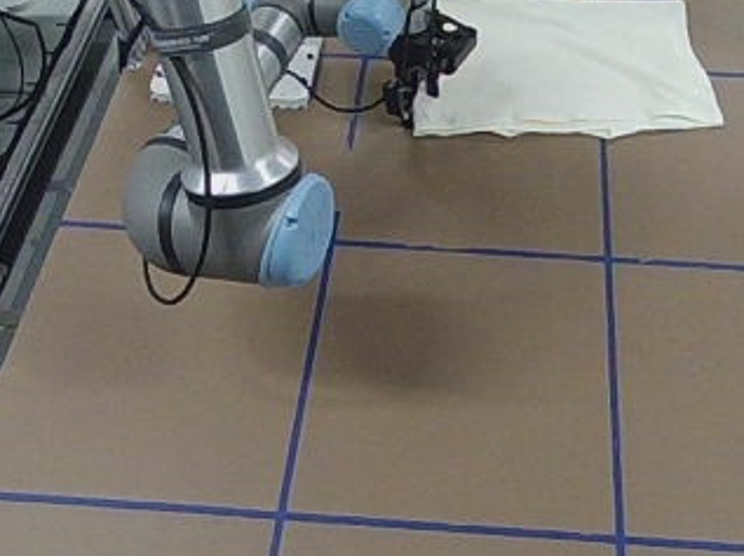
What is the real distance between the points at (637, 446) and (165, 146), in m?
0.657
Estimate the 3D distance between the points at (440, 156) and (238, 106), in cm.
60.3
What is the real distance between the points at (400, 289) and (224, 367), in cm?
25.7
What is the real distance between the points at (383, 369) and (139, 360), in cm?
32.3
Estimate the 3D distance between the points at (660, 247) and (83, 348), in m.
0.811
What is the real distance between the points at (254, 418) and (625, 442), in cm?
46.6
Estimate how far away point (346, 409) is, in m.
1.103
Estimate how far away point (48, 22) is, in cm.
263.3
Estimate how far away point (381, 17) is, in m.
1.079
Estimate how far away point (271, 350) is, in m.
1.152
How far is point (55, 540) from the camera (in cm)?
100.6
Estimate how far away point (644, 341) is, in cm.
115.9
